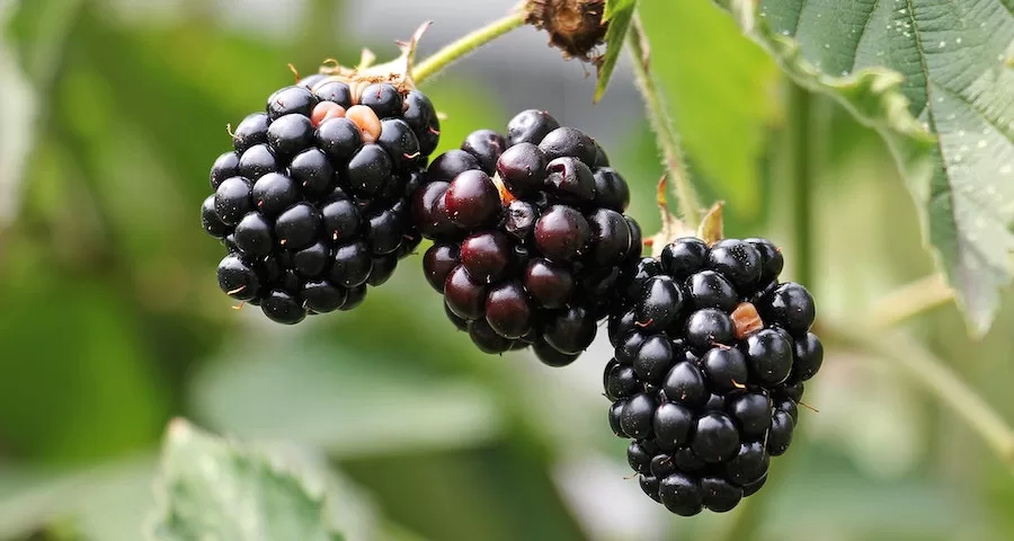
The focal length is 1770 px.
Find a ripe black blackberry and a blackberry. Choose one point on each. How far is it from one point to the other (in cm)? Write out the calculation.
Ripe black blackberry: at (320, 191), depth: about 15.7 cm
Blackberry: at (709, 367), depth: about 15.1 cm
Gap across the image: about 3.7 cm
Depth gap = 15.7 - 15.1 = 0.6 cm
Distance = sqrt(gap across the image^2 + depth gap^2) = sqrt(3.7^2 + 0.6^2) = 3.7 cm
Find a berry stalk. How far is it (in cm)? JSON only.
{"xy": [661, 125], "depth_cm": 17.2}
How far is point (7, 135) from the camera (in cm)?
23.2
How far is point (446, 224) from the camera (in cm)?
15.5
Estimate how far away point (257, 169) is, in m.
0.157
